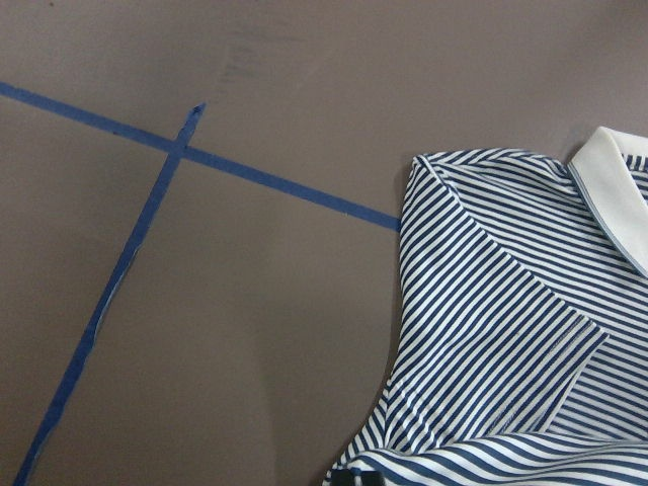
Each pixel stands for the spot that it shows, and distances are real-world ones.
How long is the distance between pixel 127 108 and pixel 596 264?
0.37m

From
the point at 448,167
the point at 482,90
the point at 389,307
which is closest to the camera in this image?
the point at 389,307

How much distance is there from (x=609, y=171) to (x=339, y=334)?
9.18 inches

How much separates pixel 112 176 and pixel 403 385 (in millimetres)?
250

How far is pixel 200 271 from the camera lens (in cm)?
32.4

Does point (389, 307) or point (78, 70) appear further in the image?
point (78, 70)

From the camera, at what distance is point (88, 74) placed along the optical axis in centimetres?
35.8

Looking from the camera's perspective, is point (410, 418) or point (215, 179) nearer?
point (410, 418)

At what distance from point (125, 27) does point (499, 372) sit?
14.99 inches

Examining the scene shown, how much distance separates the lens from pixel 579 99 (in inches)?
15.04

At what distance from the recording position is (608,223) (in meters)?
0.35

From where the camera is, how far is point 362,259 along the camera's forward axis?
0.34 m

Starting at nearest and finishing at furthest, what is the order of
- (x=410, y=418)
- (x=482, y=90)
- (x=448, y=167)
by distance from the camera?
(x=410, y=418)
(x=448, y=167)
(x=482, y=90)

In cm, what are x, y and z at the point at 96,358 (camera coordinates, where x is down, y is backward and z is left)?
(7.3, -30.5, 14.8)

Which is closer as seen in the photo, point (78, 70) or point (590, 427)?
point (590, 427)

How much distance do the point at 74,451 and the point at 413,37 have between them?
0.39 metres

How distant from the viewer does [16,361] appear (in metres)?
0.30

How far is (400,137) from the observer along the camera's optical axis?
1.189ft

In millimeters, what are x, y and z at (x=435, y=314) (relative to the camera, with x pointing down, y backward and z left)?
(47, -325, -77)

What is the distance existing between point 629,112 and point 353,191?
0.24 m

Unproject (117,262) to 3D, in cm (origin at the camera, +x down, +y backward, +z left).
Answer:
(1.2, -32.2, 14.1)

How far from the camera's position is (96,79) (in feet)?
1.17

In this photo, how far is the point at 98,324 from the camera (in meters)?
0.31
